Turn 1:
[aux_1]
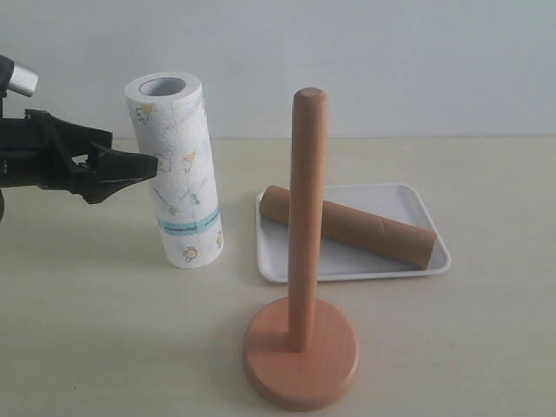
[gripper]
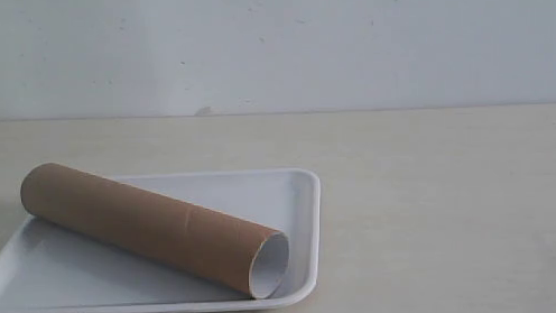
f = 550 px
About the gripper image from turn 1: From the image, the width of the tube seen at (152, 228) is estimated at 5 cm.
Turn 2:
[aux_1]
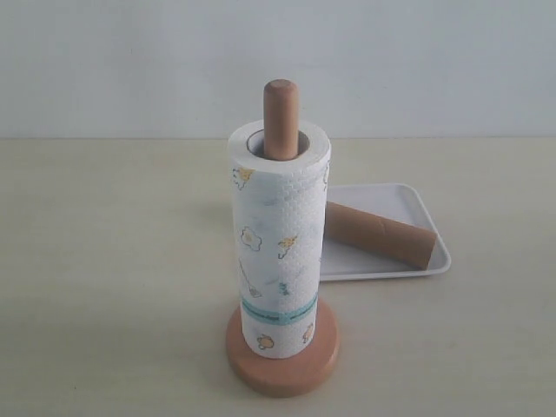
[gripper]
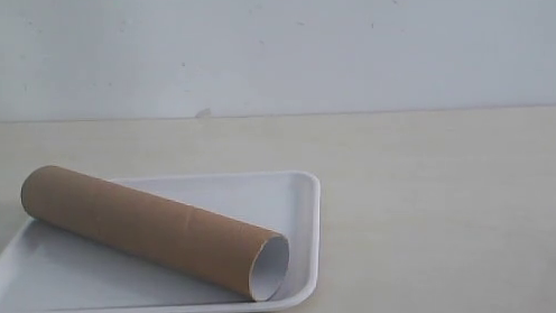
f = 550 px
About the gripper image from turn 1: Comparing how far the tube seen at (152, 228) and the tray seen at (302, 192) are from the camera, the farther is the tray.
